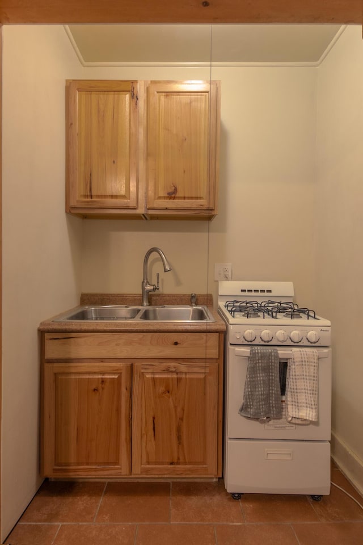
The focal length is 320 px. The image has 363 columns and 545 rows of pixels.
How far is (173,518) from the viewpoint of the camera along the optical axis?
1.46m

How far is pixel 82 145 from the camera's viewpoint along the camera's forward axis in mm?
1894

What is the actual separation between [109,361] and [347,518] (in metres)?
1.33

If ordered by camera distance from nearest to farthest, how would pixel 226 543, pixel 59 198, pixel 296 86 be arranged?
pixel 226 543
pixel 59 198
pixel 296 86

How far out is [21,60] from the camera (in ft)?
4.49

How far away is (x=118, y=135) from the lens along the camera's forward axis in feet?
6.20

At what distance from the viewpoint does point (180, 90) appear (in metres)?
1.87

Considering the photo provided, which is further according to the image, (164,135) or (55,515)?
(164,135)

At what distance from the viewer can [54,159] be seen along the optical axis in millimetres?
1740

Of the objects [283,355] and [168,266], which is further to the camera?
[168,266]

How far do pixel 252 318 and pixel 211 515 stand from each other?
0.92 meters

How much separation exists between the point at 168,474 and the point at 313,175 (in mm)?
2085

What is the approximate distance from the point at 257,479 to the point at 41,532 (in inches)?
39.1

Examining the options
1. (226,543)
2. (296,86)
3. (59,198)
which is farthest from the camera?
(296,86)

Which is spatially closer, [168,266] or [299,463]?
[299,463]

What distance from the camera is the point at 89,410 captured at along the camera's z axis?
63.3 inches

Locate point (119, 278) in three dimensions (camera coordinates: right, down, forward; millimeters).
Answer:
(-440, 42, 2275)

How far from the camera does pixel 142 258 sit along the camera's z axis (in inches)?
89.4

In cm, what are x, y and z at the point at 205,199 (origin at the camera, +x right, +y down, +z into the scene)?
(14, -43, 191)

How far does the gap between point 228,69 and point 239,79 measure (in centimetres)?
10

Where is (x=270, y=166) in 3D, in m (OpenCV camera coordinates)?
(0.63, -0.75, 2.27)

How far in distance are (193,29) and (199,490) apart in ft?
8.43

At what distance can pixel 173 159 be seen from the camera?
1.90m
